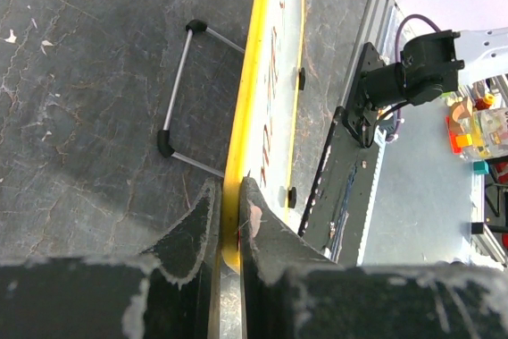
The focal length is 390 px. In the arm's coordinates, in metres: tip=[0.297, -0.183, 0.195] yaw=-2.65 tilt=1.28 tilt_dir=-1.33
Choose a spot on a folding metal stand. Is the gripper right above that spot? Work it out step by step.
Folding metal stand: pixel (196, 27)
Going straight down, the gripper lands at: (71, 222)
Gap right in the image ≈ 0.104 m
Gap up in the image ≈ 0.206 m
Image right, in the arm's axes = (cos(yaw), sin(yaw)) = (cos(-2.65), sin(-2.65)) = (-0.882, -0.472)
Image up, in the arm's axes = (-sin(yaw), cos(yaw)) = (0.472, -0.882)
Move = gap right · image right + gap up · image up = 0.104 · (-0.882, -0.472) + 0.206 · (0.472, -0.882) = (0.006, -0.231) m
Goal = tip + move = (0.297, -0.183) + (0.006, -0.231) = (0.303, -0.414) m
Distance to move = √(0.006² + (-0.231)²) = 0.231 m
Lined up (within 0.02 m)? 0.231 ≥ 0.02, so no
